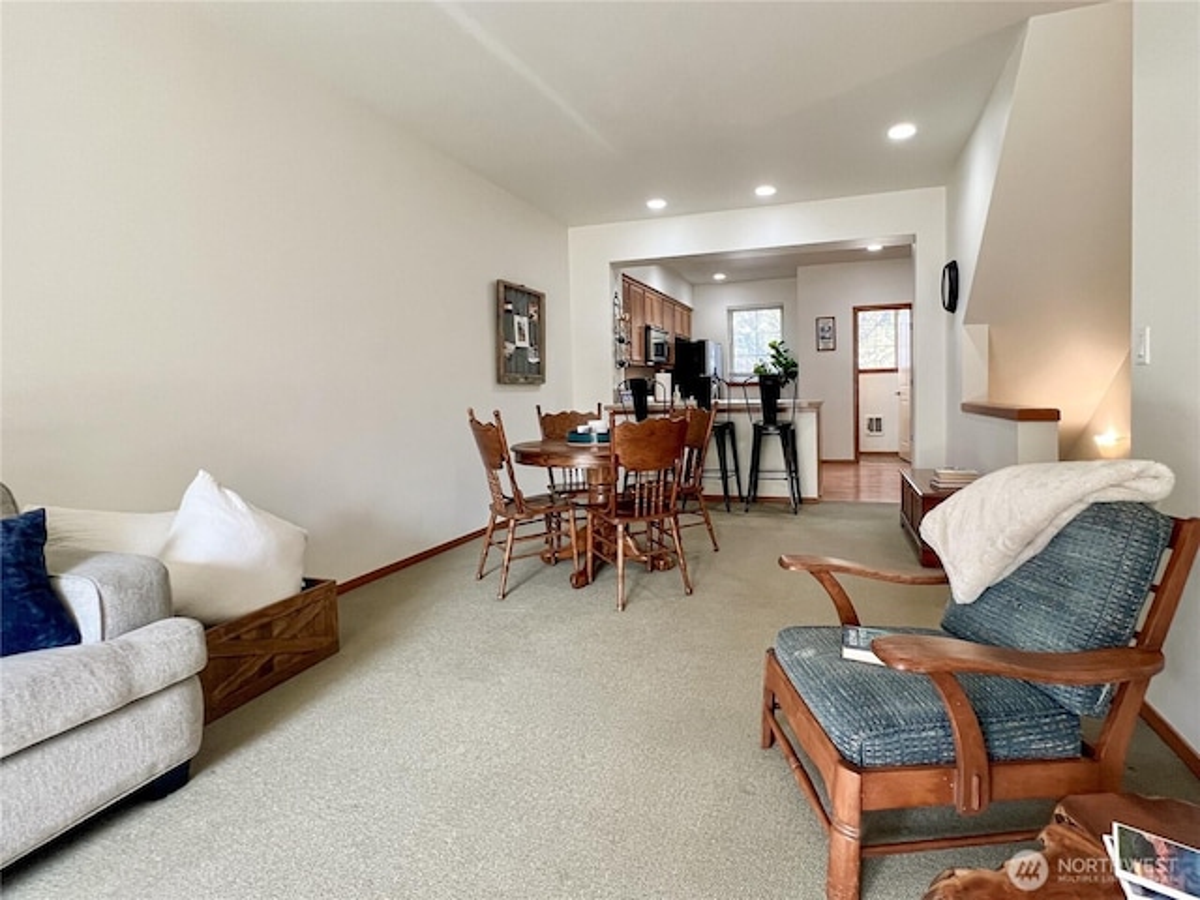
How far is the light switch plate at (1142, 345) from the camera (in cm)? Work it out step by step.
Edges: (1142, 326), (1142, 365)
Actual span ~ 11.8 cm
Span in the image = 365 - 326 = 39 px
Focal length ~ 660 px
Depth = focal length * actual span / span in the image = 660 * 11.8 / 39 = 199.7 cm
